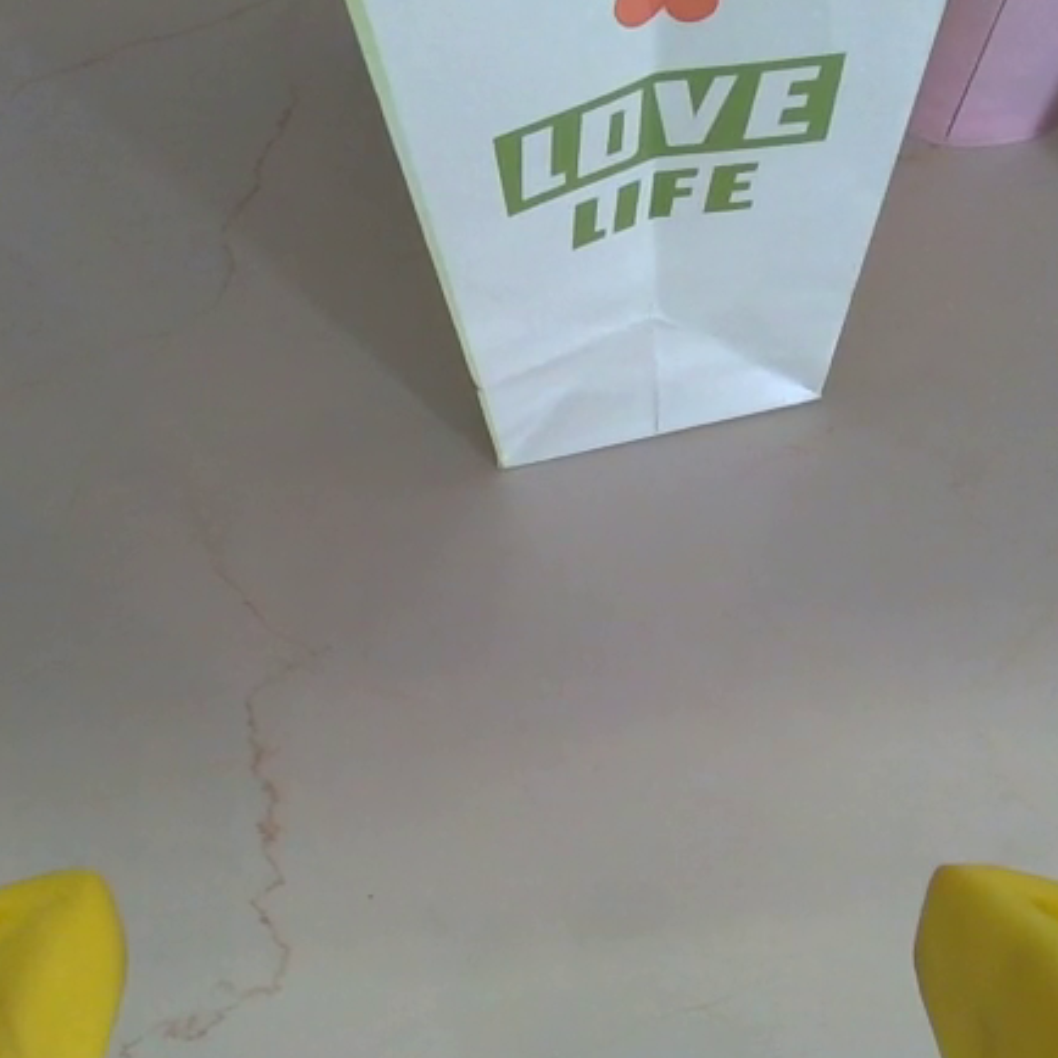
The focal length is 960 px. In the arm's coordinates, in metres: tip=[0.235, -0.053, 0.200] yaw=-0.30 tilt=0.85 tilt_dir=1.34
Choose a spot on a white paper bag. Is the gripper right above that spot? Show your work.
White paper bag: at (649, 162)
Where the gripper would land: (572, 948)
Error right in the image ~ 0.027 m
Error up in the image ~ 0.162 m
Image right, in the arm's axes = (cos(yaw), sin(yaw)) = (cos(-0.30), sin(-0.30)) = (0.955, -0.296)
Image up, in the arm's axes = (-sin(yaw), cos(yaw)) = (0.296, 0.955)
Move = error right * image right + error up * image up = 0.027 * (0.955, -0.296) + 0.162 * (0.296, 0.955) = (0.074, 0.147) m
Goal = tip + move = (0.235, -0.053) + (0.074, 0.147) = (0.309, 0.094) m
Length of the move = sqrt(0.074**2 + 0.147**2) = 0.165 m
Lined up (within 0.02 m)? 0.165 >= 0.02, so no
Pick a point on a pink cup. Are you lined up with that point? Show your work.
Pink cup: at (1027, 45)
Where the gripper would land: (572, 948)
Error right in the image ~ 0.159 m
Error up in the image ~ 0.268 m
Image right, in the arm's axes = (cos(yaw), sin(yaw)) = (cos(-0.30), sin(-0.30)) = (0.955, -0.296)
Image up, in the arm's axes = (-sin(yaw), cos(yaw)) = (0.296, 0.955)
Move = error right * image right + error up * image up = 0.159 * (0.955, -0.296) + 0.268 * (0.296, 0.955) = (0.231, 0.209) m
Goal = tip + move = (0.235, -0.053) + (0.231, 0.209) = (0.466, 0.156) m
Length of the move = sqrt(0.231**2 + 0.209**2) = 0.312 m
Lined up (within 0.02 m)? 0.312 >= 0.02, so no
